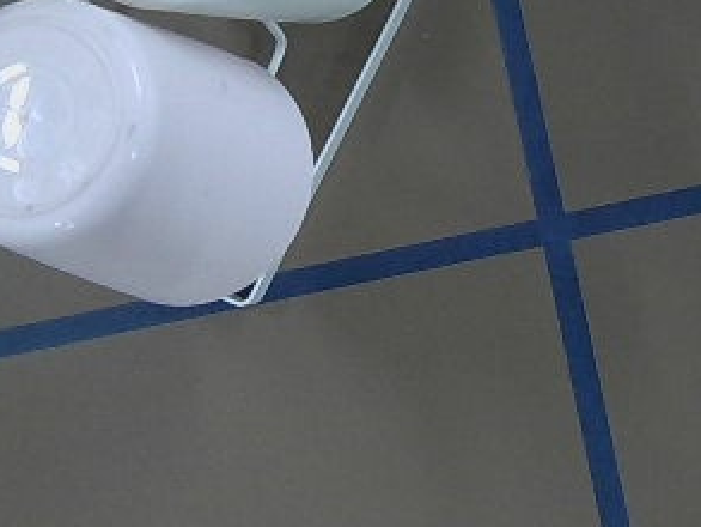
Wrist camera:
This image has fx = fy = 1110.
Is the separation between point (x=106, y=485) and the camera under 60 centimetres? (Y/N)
Y
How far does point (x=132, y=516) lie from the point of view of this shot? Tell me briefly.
Roughly 41.9 centimetres from the viewpoint.
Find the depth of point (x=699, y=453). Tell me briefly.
Approximately 38.5 centimetres.
